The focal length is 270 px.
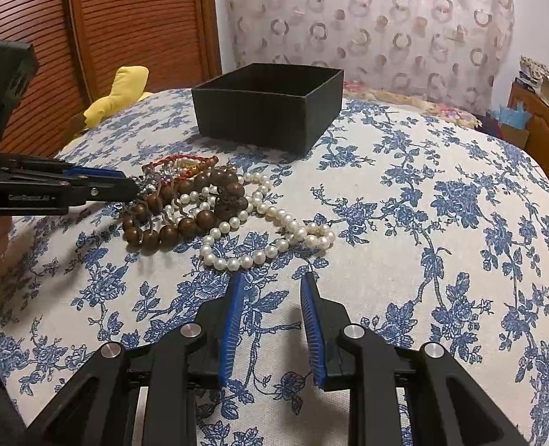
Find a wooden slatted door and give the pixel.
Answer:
(109, 5)

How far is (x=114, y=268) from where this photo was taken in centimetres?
15.8

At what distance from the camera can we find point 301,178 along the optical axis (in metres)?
0.216

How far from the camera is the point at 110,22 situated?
62.0 cm

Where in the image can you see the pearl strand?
[269, 243]

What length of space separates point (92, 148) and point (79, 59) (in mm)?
664

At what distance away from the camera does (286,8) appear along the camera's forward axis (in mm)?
1589

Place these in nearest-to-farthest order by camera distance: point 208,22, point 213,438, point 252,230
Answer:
point 213,438 < point 252,230 < point 208,22

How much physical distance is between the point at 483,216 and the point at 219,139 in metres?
0.269

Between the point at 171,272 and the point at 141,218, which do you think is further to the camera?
the point at 141,218

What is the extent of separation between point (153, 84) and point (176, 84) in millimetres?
155

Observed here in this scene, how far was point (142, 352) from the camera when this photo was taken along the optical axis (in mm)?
71

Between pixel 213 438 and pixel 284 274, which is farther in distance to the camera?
pixel 284 274

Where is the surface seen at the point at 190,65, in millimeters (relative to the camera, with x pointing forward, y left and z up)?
(1122, 423, 785)

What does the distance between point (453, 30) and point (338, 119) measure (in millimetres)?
1960

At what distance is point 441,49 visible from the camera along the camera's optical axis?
1.352m

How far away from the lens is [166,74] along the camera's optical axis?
39.75 inches

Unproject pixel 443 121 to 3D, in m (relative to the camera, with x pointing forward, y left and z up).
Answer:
(0.295, -0.235, 0.138)

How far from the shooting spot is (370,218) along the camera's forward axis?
0.588ft
